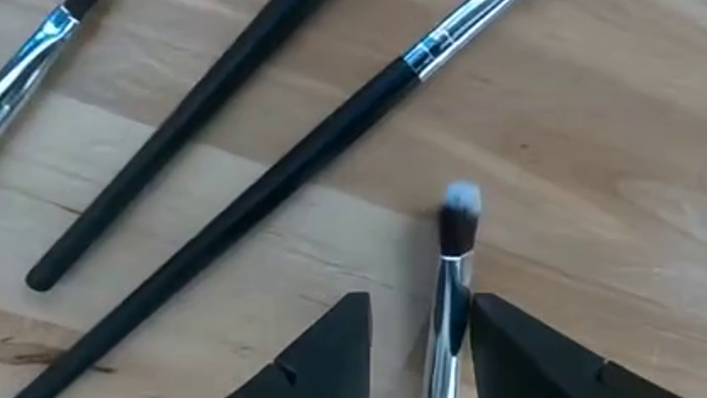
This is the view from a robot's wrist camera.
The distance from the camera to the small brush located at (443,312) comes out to 11 centimetres.
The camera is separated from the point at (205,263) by 10 centimetres.
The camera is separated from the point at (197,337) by 11 centimetres.
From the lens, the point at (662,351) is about 11 centimetres away.
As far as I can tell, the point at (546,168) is 10 centimetres from the camera.
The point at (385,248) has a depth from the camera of 10 centimetres.
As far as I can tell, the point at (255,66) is 9 centimetres from the camera.
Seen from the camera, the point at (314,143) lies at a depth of 9 centimetres.
